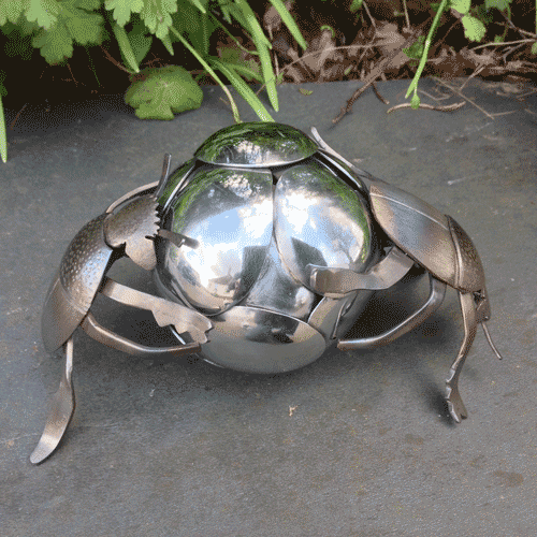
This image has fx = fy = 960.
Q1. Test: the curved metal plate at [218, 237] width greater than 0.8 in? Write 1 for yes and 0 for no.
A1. 1

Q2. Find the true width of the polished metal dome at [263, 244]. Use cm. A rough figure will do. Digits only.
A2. 10

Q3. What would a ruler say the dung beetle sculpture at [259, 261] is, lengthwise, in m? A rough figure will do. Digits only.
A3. 0.19

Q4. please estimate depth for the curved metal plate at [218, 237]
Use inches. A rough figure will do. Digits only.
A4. 17

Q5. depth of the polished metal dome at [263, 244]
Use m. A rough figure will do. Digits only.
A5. 0.42

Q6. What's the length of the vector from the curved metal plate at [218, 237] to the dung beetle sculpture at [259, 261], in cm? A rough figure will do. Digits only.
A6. 2

